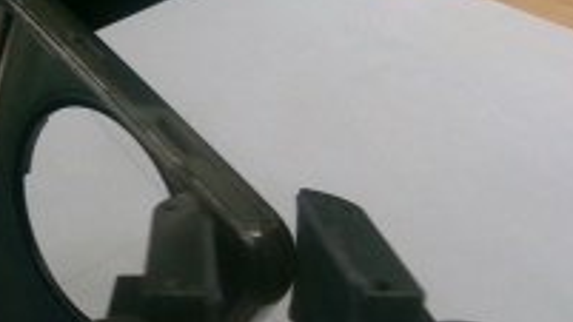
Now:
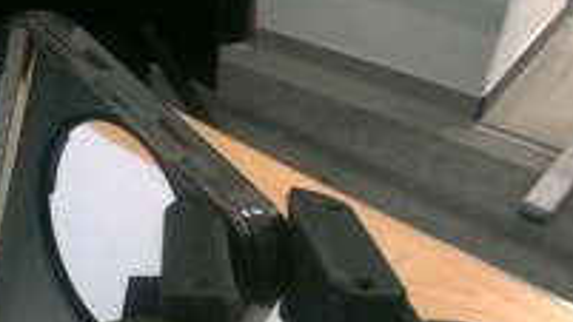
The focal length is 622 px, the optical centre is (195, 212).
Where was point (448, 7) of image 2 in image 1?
out of view
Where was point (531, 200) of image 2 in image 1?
out of view
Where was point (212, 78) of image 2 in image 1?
out of view
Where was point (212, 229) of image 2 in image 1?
on the gripper
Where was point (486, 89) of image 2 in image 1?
out of view
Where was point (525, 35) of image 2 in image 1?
out of view
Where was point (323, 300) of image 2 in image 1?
on the gripper
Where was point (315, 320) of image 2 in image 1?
on the gripper
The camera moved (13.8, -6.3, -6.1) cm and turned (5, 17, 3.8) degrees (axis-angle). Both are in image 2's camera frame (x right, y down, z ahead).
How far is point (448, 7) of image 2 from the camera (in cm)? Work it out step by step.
Same point in image 1: out of view, so can't triangulate
Depth ~ 158.3 cm
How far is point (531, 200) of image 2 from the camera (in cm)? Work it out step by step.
Same point in image 1: out of view, so can't triangulate
Depth ~ 140.7 cm
